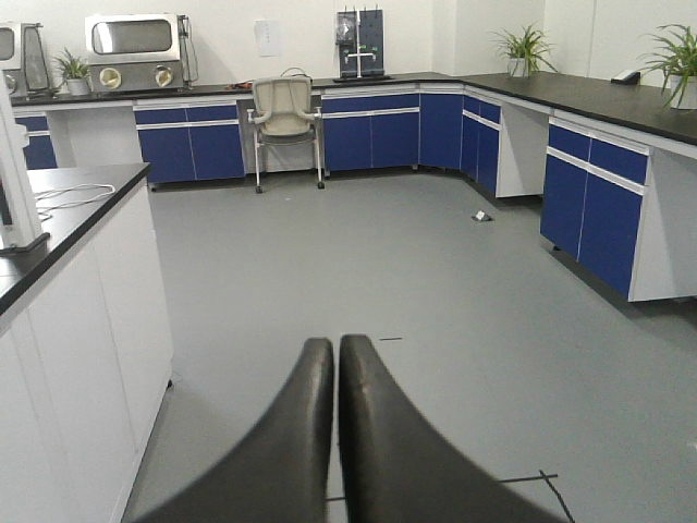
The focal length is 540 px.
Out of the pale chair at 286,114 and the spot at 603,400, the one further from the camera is the pale chair at 286,114.
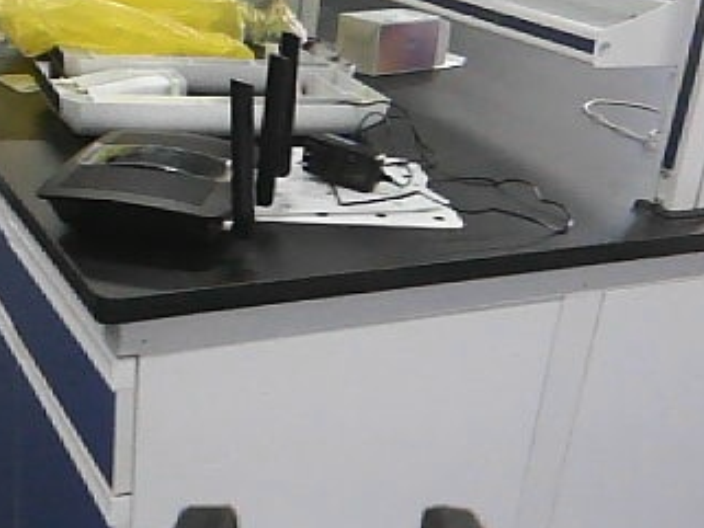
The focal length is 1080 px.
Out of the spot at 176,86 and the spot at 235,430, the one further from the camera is the spot at 176,86.
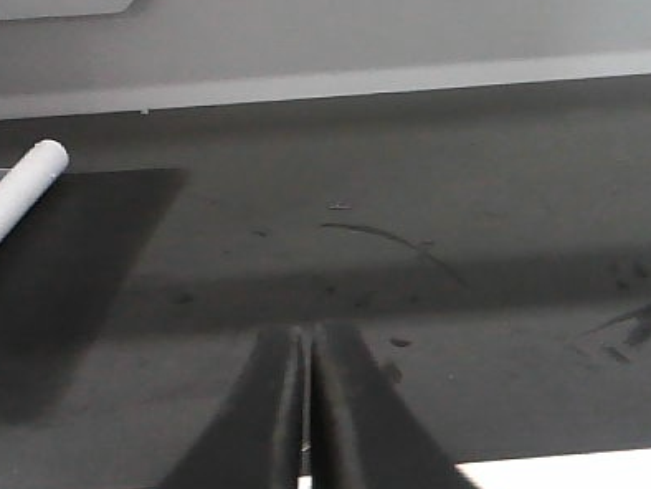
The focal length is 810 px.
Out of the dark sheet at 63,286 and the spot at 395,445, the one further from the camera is the dark sheet at 63,286.
